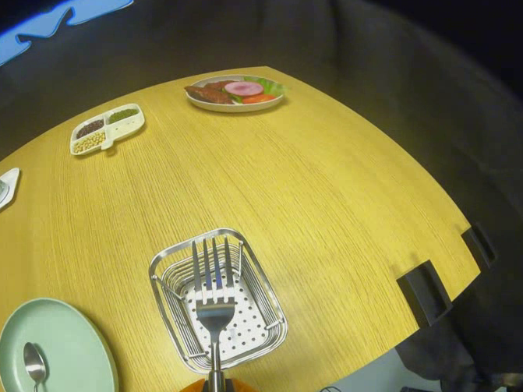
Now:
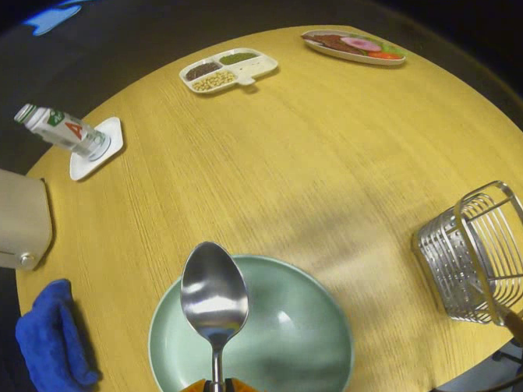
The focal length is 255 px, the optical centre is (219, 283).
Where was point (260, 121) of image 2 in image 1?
[100, 186]
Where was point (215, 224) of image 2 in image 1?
[45, 273]
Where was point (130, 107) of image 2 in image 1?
[28, 160]
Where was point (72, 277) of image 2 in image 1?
out of view
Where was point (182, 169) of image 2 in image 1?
[39, 225]
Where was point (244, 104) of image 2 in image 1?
[100, 167]
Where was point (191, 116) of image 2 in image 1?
[62, 176]
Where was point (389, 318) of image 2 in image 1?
[153, 355]
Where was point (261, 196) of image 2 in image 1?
[76, 252]
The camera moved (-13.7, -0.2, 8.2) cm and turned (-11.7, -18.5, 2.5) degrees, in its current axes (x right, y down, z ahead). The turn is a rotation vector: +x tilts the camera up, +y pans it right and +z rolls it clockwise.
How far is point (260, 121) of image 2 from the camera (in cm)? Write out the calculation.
Same point in image 1: (100, 186)
Lens distortion: too large to triangulate
Depth by eye ≈ 26.4 cm
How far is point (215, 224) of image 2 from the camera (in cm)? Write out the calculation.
Same point in image 1: (45, 273)
Lens distortion: too large to triangulate
Depth by eye ≈ 27.4 cm
